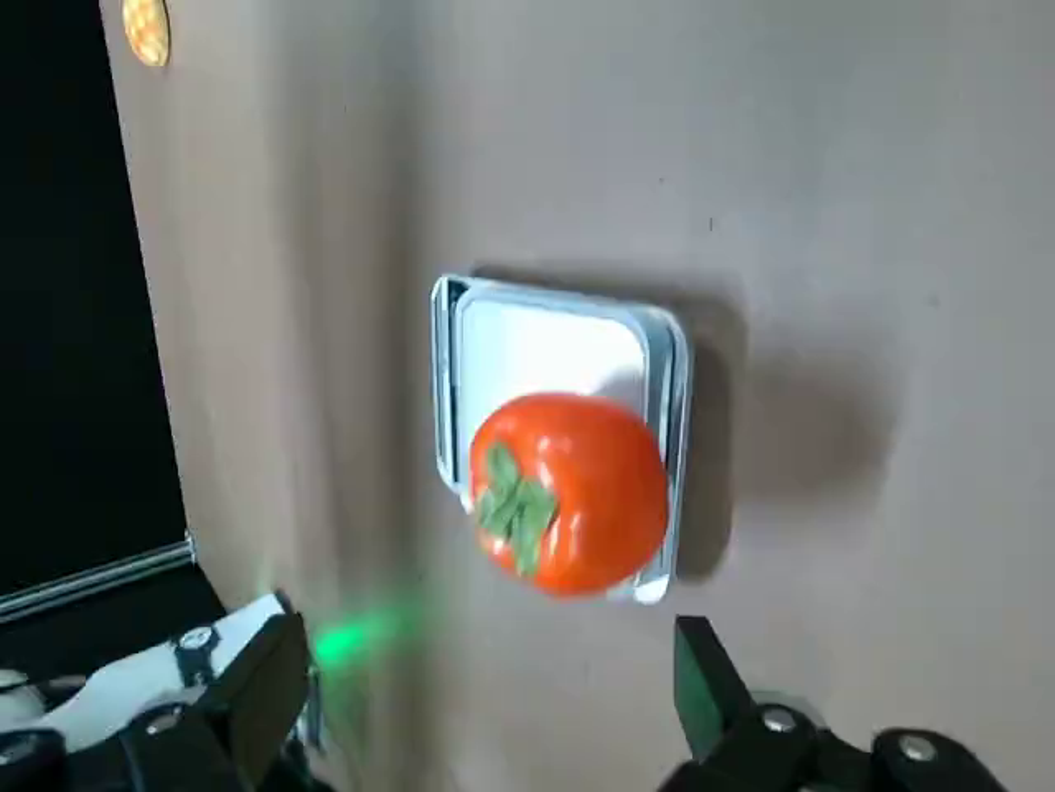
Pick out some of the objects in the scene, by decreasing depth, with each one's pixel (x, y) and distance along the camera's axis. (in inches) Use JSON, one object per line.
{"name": "silver metal tray", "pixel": [493, 344], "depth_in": 13.7}
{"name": "red tomato", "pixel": [569, 492], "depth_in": 9.0}

